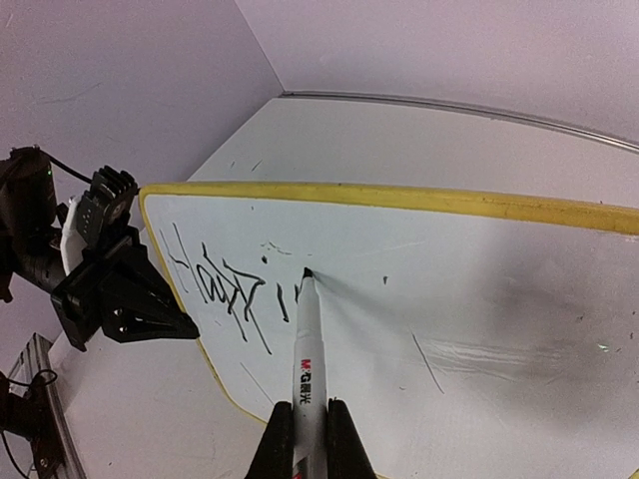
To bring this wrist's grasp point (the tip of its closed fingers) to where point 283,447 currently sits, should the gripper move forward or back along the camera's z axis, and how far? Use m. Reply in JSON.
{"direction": "back", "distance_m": 0.025}

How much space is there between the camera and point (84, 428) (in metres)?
0.36

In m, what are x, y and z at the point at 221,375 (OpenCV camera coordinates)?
(-0.075, 0.112, 0.264)

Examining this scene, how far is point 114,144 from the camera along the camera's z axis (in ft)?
1.74

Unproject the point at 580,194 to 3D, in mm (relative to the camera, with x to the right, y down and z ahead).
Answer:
(285, -50, 287)

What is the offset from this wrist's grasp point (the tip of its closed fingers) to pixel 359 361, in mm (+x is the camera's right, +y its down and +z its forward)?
(20, 4, 57)

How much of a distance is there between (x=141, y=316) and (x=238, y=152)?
428 mm

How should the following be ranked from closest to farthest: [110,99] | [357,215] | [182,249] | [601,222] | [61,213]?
[601,222], [357,215], [182,249], [61,213], [110,99]

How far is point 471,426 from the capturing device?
131 mm

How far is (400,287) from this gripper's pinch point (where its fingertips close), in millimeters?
50

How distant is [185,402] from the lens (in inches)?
13.07

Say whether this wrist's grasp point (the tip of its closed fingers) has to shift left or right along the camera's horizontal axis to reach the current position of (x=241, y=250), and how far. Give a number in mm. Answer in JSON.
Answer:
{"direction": "left", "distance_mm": 35}

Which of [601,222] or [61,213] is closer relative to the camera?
[601,222]

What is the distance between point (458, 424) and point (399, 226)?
104mm

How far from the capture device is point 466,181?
0.36m

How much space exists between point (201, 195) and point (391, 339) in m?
0.11

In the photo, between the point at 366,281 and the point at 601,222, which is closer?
the point at 601,222

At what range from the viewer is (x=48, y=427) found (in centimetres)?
36.0

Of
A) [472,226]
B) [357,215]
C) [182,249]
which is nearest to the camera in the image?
[472,226]

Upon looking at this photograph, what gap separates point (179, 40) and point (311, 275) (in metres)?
0.62

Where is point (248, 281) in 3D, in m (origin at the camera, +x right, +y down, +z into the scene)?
(-0.032, 0.020, 0.169)

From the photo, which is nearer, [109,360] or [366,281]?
[366,281]

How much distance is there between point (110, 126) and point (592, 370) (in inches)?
26.35

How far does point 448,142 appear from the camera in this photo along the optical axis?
413mm

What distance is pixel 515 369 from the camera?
4.10 inches

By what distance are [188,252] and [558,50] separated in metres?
0.46

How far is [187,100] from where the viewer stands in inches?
23.72
